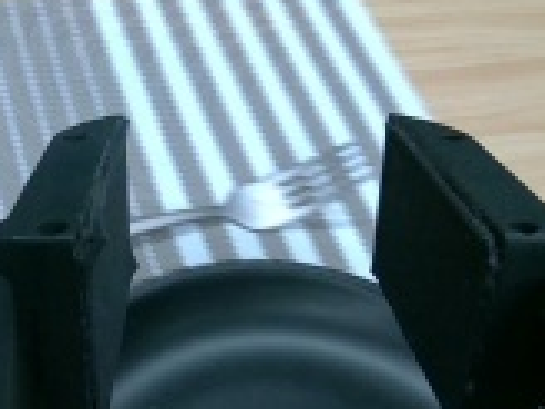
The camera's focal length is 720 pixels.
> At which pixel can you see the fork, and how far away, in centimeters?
(274, 201), 30.8 cm
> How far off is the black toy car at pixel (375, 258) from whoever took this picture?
Black toy car not found.
